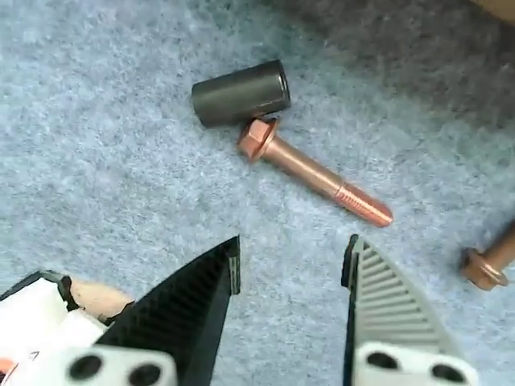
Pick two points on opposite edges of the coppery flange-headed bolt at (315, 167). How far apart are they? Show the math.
Physical size: about 6.7 cm
Edge pixels: (245, 130), (385, 204)
Apparent size = sqrt((385 - 245)^2 + (204 - 130)^2) = 158 px
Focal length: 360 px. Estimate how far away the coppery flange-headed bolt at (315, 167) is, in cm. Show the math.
Depth = focal length * physical size / apparent size = 360 * 6.7 / 158 = 15.3 cm
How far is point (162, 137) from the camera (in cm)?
15.4
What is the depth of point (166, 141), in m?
0.154
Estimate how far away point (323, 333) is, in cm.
20.6
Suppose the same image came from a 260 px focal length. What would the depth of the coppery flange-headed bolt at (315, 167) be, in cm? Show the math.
Depth = focal length * physical size / apparent size = 260 * 6.7 / 158 = 11.0 cm
